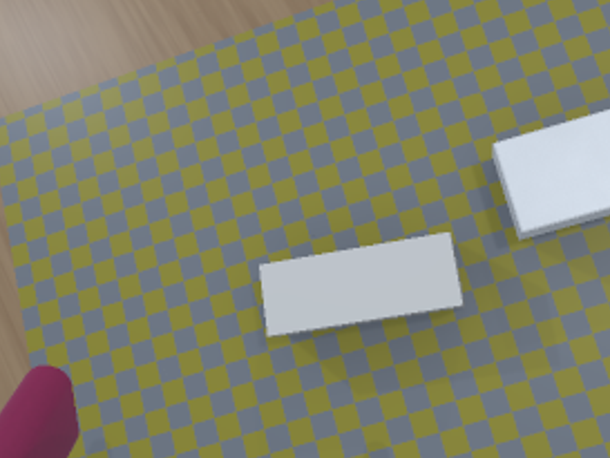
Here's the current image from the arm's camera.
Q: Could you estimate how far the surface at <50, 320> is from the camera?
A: Approximately 40.4 centimeters.
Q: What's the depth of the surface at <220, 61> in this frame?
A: Approximately 40.1 centimeters.
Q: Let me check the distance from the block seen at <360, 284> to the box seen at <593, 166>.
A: Approximately 11.6 centimeters.
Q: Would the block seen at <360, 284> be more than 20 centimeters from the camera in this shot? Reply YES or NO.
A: YES.
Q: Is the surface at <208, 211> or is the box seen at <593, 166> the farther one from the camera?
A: The surface at <208, 211>.
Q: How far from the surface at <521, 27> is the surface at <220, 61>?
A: Approximately 16.1 centimeters.
